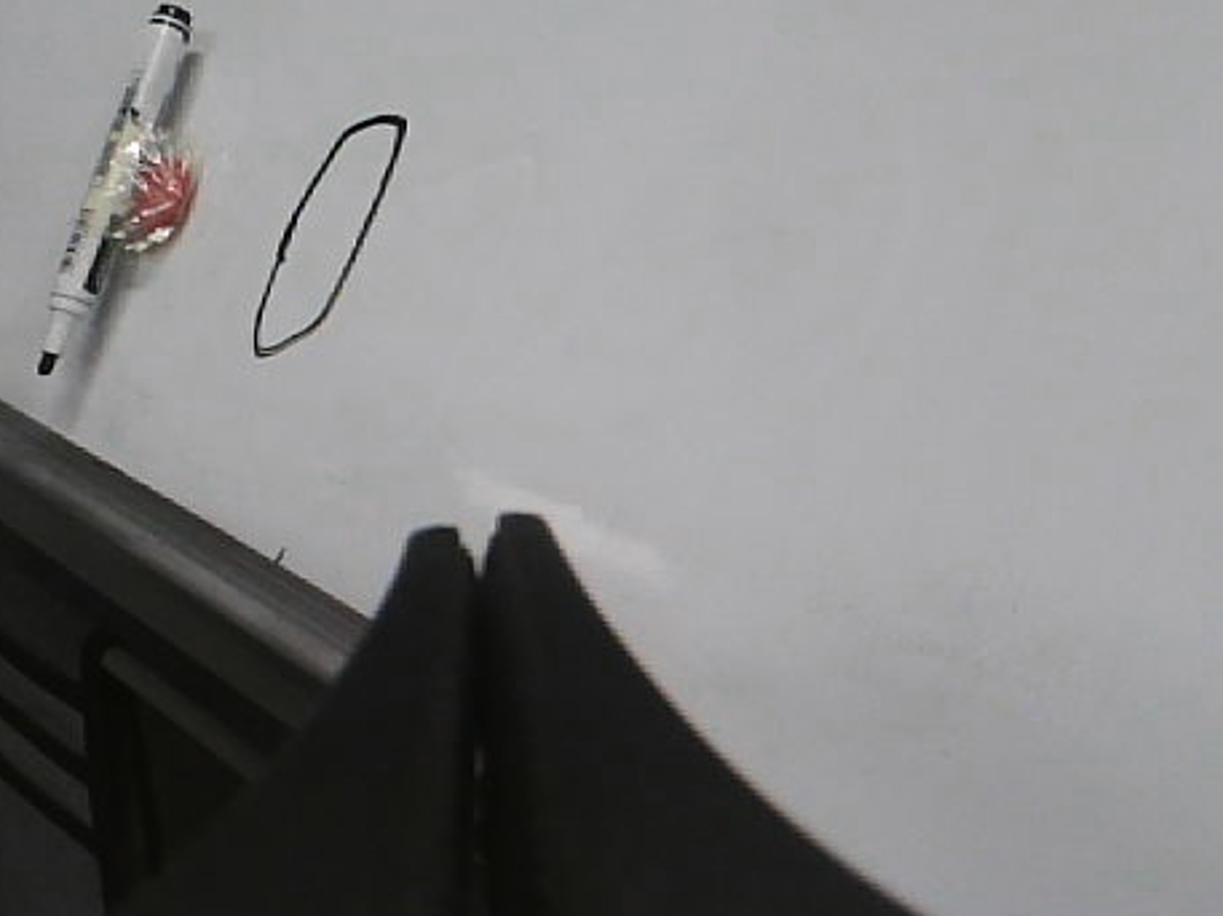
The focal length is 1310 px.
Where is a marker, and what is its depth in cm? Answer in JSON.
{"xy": [89, 253], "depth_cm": 44.3}
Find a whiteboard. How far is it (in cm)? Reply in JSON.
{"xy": [838, 22], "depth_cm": 33.2}
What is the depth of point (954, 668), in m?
0.27
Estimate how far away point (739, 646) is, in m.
0.29
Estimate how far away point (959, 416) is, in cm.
28.2
